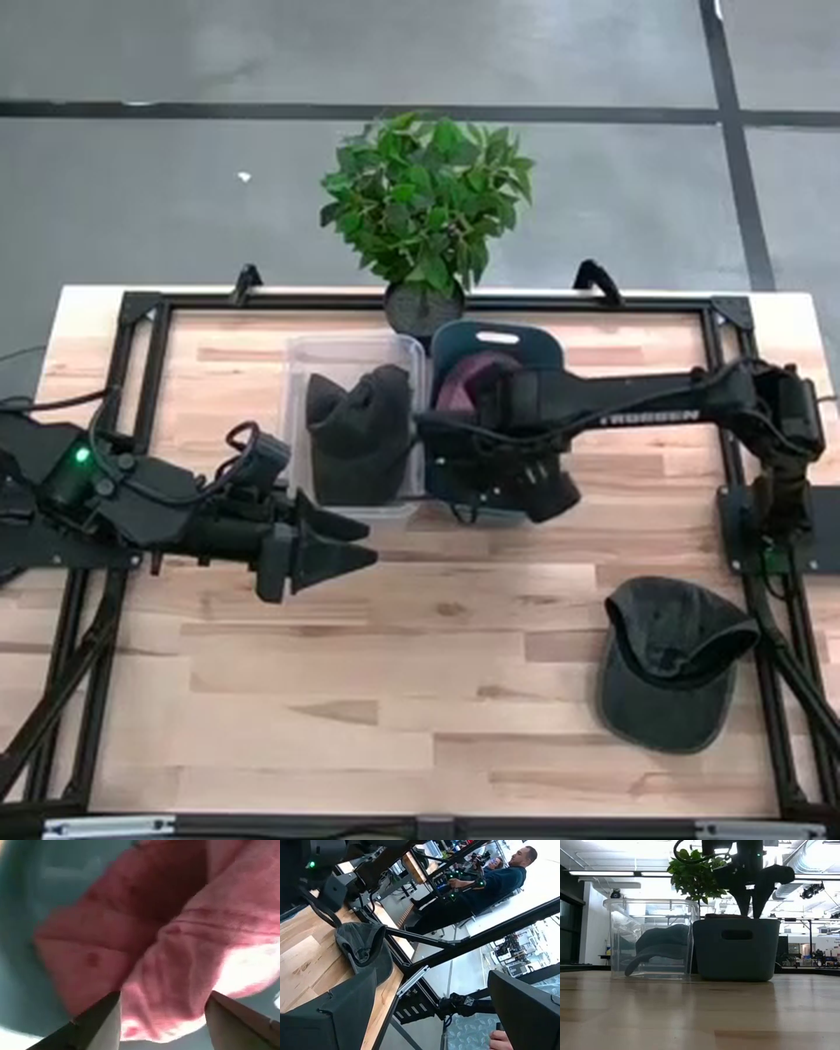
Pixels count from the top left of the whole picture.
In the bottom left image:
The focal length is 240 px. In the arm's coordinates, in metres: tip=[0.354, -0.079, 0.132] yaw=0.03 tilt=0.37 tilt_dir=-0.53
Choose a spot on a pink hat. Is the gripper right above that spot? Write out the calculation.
Pink hat: pixel (199, 921)
Going straight down, the gripper lands at: (161, 988)
Gap right in the picture: about 0.019 m
Gap up in the picture: about 0.030 m
Picture right, in the arm's axes = (cos(yaw), sin(yaw)) = (cos(0.03), sin(0.03)) = (1.000, 0.030)
Picture up, in the arm's axes = (-sin(yaw), cos(yaw)) = (-0.030, 1.000)
Move = gap right * picture right + gap up * picture up = 0.019 * (1.000, 0.030) + 0.030 * (-0.030, 1.000) = (0.018, 0.031) m
Target = tip + move = (0.354, -0.079) + (0.018, 0.031) = (0.372, -0.048) m
Length of the move = sqrt(0.018^2 + 0.031^2) = 0.036 m
Lined up (within 0.02 m)? 0.036 >= 0.02, so no
